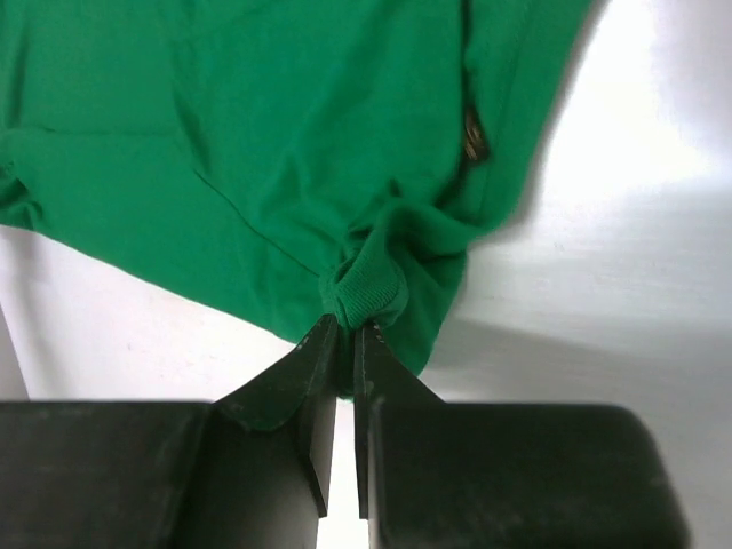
Between the point at (16,267) and the point at (128,262), the one closer to the camera is the point at (128,262).
The point at (698,150) has a depth from the camera of 11.7 centimeters.
The distance between the camera and the point at (279,412) comes out to 7.2 centimeters.
The camera is separated from the point at (154,69) by 26.0 centimeters.
The camera sees the point at (193,41) at a depth of 23.4 centimeters.
